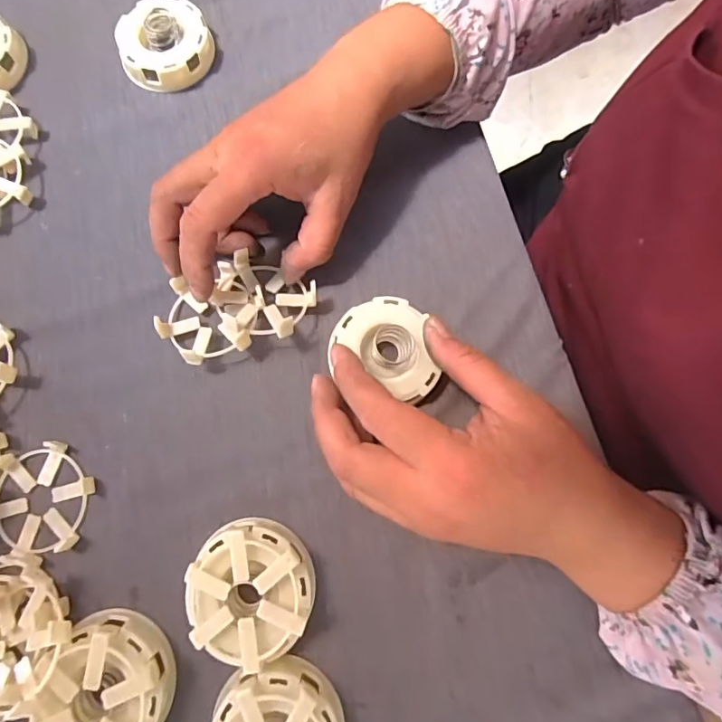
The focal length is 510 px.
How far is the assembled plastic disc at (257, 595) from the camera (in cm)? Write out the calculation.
Endpoints: (250, 518), (250, 673)
Real size ≈ 8.1 cm
Size in the image = 673 - 518 = 155 px
Depth = focal length × real size / size in the image = 510 × 8.1 / 155 = 26.7 cm
